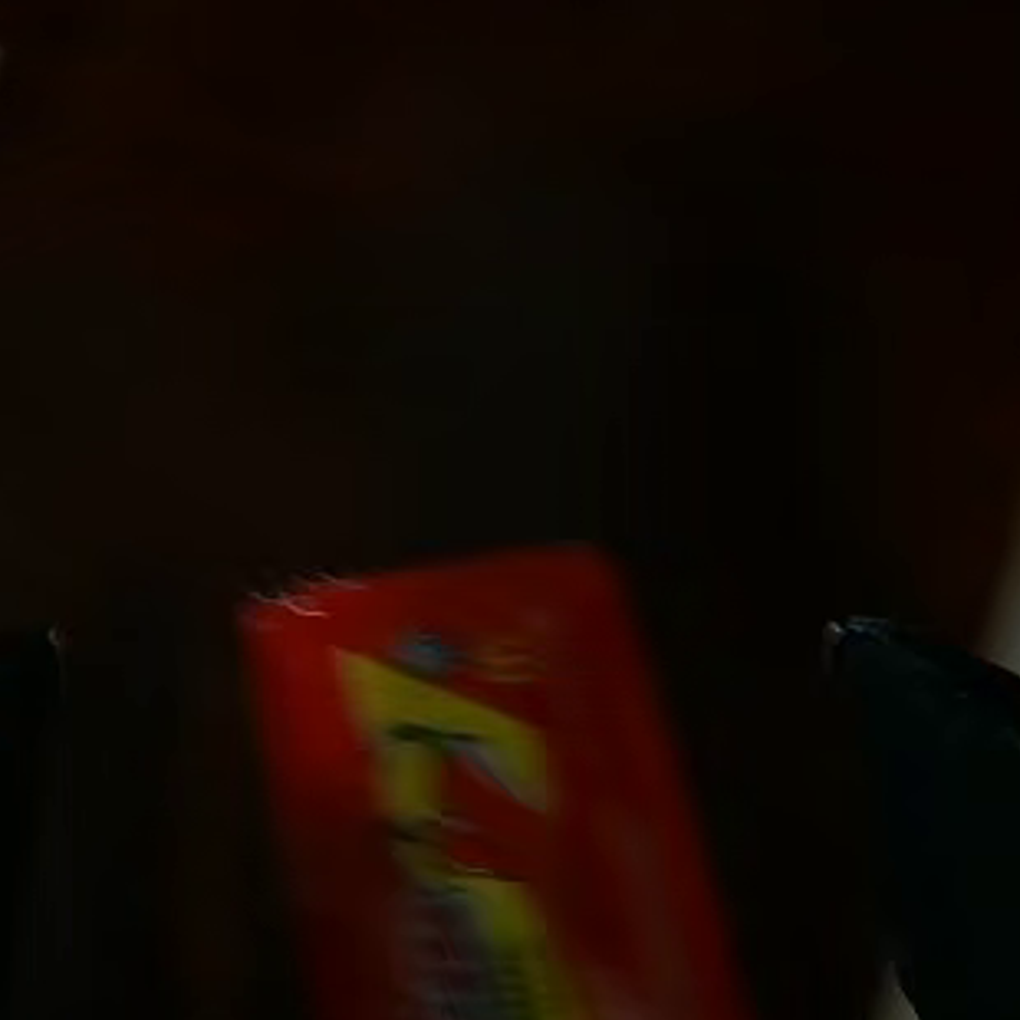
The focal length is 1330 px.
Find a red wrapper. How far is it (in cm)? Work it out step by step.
Location: (514, 919)
Edge pixels: (308, 977), (715, 898)
Size in pixels = sqrt((715 - 308)^2 + (977 - 898)^2) = 415 px
Actual size ≈ 3.2 cm
Depth = focal length * actual size / size in pixels = 1330 * 3.2 / 415 = 10.3 cm
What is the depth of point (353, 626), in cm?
11.7
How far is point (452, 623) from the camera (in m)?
0.116
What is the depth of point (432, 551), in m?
0.135
